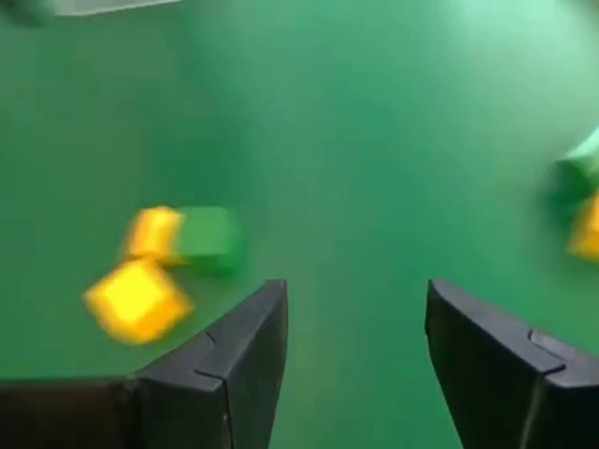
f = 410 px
(1) Estimate the distance between the camera and the point at [19, 26].
Solution: 15.9 inches.
(2) Estimate the distance between the camera and the point at [469, 159].
Solution: 10.4 inches.
(3) Estimate the distance between the camera and the point at [295, 348].
Solution: 8.8 inches.
(4) Estimate the distance between the camera and the point at [506, 210].
Solution: 9.6 inches.
(5) Estimate the distance between the camera and the point at [350, 343].
Solution: 8.7 inches.
(6) Estimate the distance between the camera and the point at [61, 99].
Solution: 13.6 inches.
